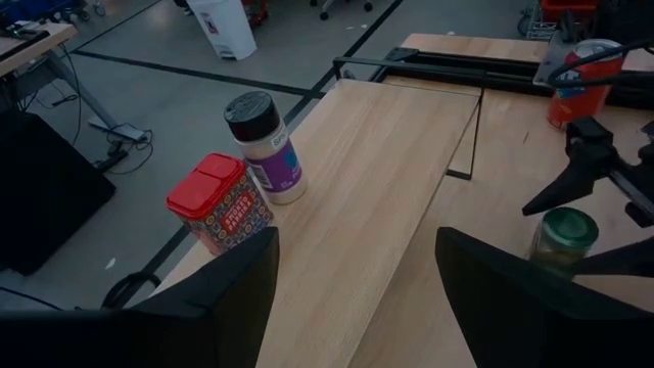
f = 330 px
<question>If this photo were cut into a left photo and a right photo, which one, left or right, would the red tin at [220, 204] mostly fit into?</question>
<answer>left</answer>
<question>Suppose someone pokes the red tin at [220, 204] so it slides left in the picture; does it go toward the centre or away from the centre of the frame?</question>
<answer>away from the centre</answer>
